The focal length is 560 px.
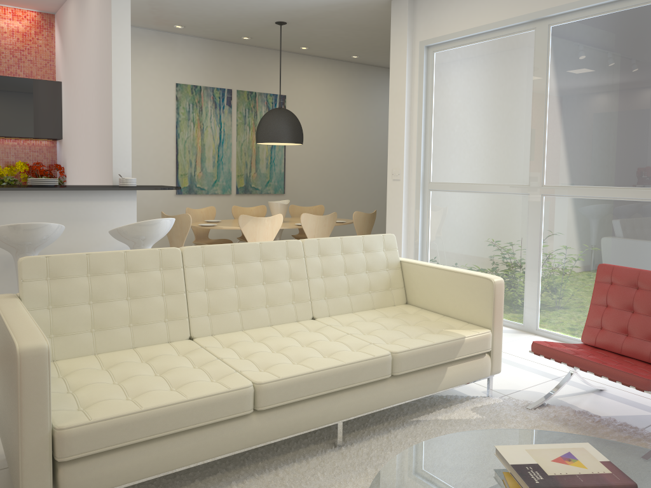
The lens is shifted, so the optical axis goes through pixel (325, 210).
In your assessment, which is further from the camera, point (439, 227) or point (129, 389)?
point (439, 227)

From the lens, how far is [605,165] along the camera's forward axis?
4280mm

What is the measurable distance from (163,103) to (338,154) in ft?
9.80

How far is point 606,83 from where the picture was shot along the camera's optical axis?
14.0ft

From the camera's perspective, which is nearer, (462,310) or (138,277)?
(138,277)

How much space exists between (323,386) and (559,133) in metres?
3.12

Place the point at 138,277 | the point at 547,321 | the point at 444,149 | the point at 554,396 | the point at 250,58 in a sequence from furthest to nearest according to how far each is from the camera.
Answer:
the point at 250,58, the point at 444,149, the point at 547,321, the point at 554,396, the point at 138,277

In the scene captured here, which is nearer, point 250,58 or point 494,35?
point 494,35

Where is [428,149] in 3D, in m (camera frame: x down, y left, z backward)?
(-0.63, -1.06, -5.77)

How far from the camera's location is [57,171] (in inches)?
268

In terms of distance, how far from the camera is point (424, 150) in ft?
19.0

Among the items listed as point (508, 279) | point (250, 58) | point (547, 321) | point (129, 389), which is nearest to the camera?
point (129, 389)

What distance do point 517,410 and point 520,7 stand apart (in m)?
3.31

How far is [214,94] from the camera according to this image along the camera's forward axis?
25.9ft

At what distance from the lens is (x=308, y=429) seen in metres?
2.58

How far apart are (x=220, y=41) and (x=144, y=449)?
22.0ft

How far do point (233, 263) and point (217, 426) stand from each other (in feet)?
3.56

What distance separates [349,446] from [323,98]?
6.92 metres

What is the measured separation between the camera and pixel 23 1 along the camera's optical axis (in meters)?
6.25

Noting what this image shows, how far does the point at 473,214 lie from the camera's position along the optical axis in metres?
5.33

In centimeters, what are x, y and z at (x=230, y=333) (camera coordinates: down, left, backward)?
(67, 52, -310)

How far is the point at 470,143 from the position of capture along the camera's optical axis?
5.34m

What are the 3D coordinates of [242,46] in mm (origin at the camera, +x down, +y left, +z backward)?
(-2370, 1198, -8124)
